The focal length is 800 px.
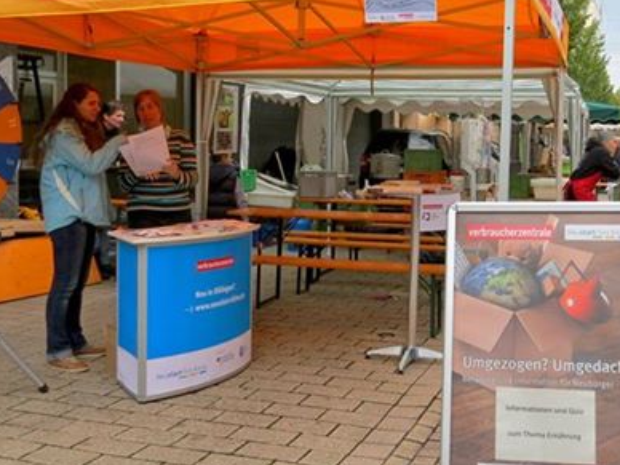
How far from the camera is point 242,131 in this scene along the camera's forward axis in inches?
518

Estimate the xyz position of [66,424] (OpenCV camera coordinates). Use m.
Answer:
(-1.29, 1.02, 4.61)

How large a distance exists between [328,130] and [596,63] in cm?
3320

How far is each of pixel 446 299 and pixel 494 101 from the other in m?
10.8

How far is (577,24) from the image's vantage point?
81.0 ft

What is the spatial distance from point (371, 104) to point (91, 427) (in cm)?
955

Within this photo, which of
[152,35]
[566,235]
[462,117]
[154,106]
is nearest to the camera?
[566,235]

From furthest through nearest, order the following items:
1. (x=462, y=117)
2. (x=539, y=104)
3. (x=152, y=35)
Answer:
(x=462, y=117)
(x=539, y=104)
(x=152, y=35)

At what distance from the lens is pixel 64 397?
506cm

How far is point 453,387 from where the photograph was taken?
2.92 metres

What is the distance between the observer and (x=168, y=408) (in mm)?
4798

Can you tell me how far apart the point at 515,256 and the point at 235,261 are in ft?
8.31

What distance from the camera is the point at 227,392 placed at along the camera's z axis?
5.06 meters

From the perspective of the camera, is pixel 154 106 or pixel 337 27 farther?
pixel 337 27

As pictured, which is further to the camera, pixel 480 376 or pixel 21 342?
pixel 21 342

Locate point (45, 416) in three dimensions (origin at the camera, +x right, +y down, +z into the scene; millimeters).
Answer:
(-1443, 1004, 4752)

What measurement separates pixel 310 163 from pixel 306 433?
11.4 m

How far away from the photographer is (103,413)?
15.6ft

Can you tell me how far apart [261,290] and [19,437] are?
413cm

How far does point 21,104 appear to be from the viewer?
359 inches

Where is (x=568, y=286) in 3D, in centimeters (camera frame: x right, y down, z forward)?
(94, 20, 285)

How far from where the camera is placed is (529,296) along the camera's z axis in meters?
2.89

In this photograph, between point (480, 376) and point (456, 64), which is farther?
point (456, 64)
